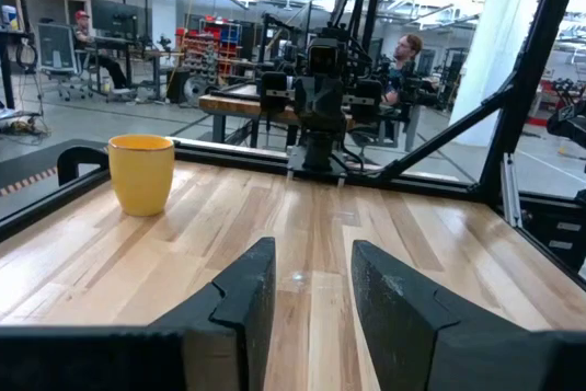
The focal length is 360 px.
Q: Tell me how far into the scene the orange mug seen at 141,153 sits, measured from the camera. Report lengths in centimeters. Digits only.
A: 46.8
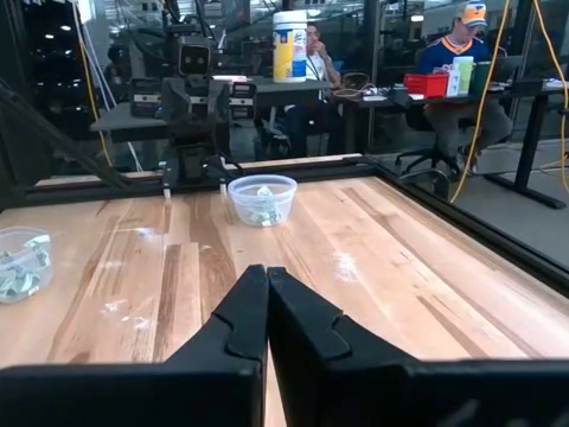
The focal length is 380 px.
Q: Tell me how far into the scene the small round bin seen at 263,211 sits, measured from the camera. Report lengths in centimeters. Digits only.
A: 56.3
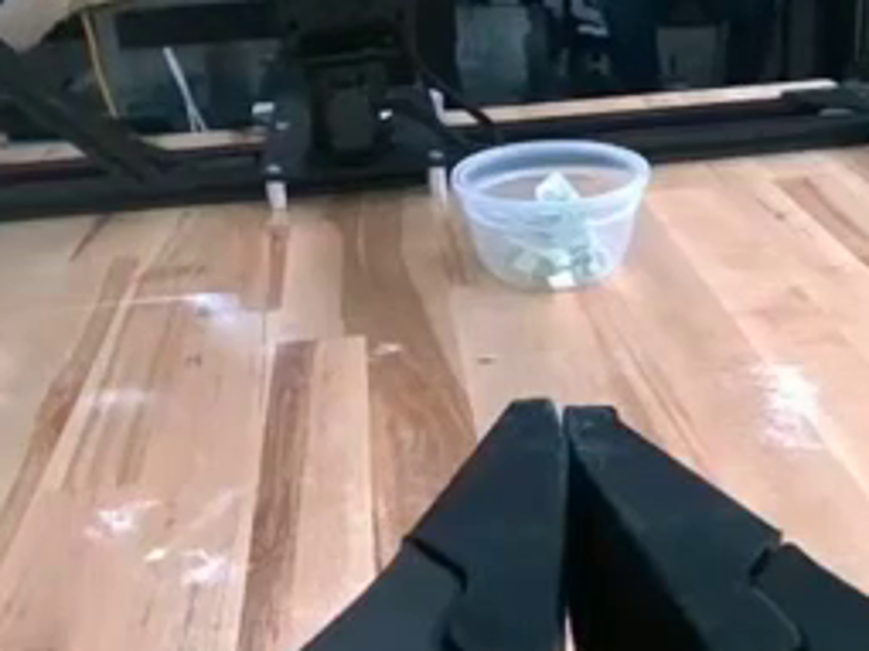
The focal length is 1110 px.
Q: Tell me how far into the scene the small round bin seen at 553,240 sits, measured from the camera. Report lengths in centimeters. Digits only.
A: 56.1
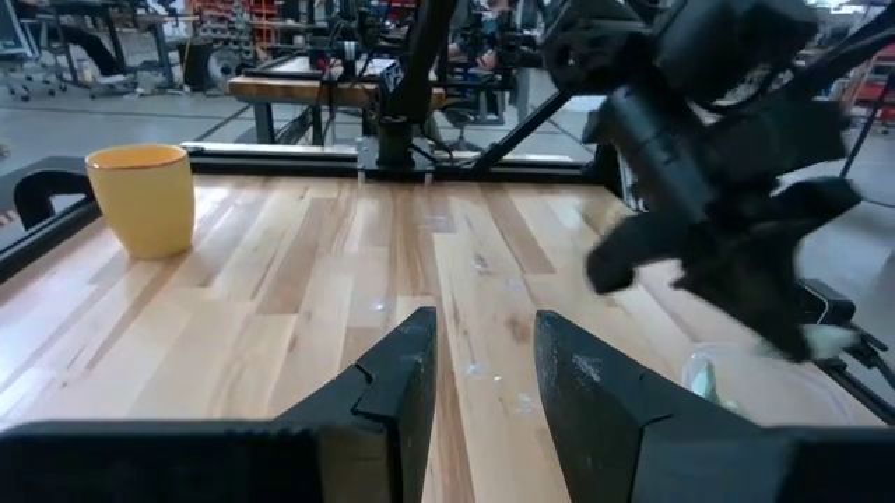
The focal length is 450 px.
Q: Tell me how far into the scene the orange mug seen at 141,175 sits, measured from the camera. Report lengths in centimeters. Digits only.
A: 42.3
